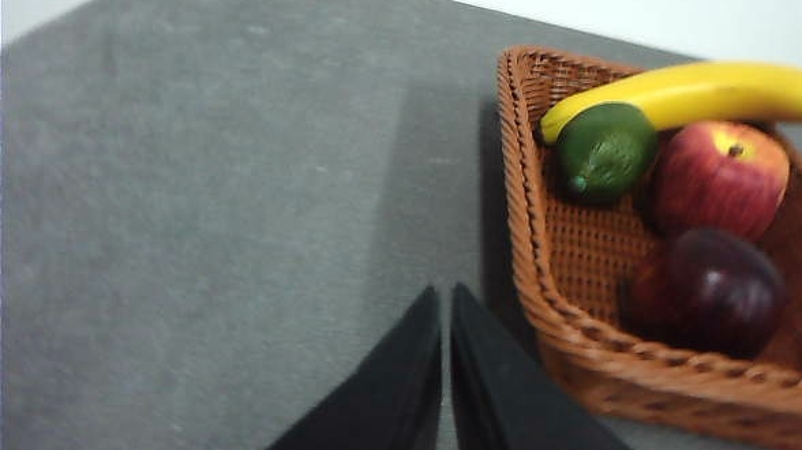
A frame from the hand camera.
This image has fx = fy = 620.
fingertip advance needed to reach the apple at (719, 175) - 20.1 cm
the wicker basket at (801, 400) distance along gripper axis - 6.7 cm
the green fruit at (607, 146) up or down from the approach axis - down
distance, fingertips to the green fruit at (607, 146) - 25.3 cm
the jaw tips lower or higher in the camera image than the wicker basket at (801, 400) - higher
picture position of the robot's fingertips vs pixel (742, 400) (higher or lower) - higher
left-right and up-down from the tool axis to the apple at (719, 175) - right by 14.4 cm and down by 5.5 cm
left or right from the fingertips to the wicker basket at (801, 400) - right
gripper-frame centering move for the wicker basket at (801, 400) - right by 12.2 cm and down by 8.4 cm
